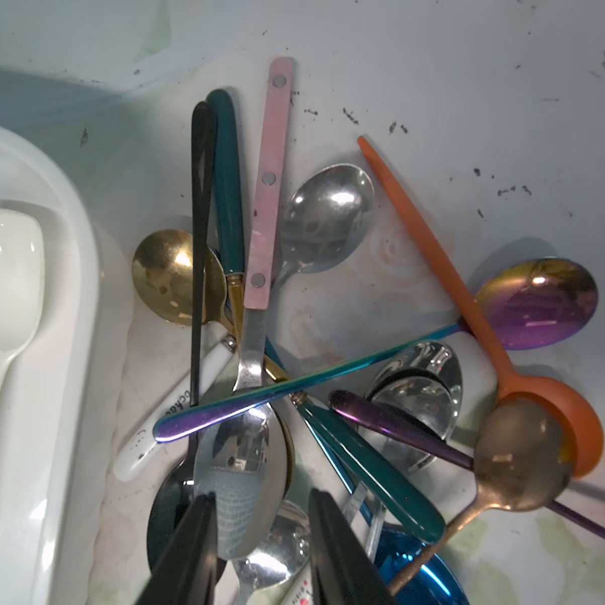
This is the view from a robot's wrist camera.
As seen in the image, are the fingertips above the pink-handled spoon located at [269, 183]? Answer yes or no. no
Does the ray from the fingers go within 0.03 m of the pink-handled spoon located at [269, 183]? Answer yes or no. no
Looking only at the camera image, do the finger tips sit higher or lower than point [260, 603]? higher
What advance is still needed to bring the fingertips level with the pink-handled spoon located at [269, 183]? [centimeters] 11.2
